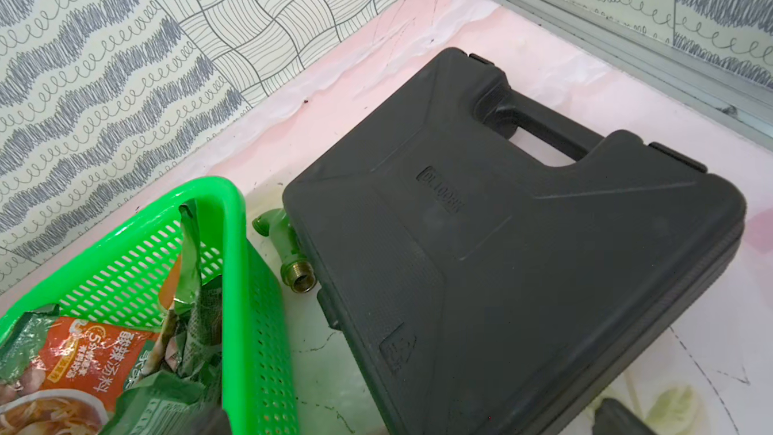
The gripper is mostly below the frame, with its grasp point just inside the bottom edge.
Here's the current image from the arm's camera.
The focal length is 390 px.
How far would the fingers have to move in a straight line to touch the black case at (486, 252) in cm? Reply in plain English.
roughly 11.5cm
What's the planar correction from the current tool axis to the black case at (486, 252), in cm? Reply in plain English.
It's 4.0cm right and 2.3cm down in the gripper's frame.
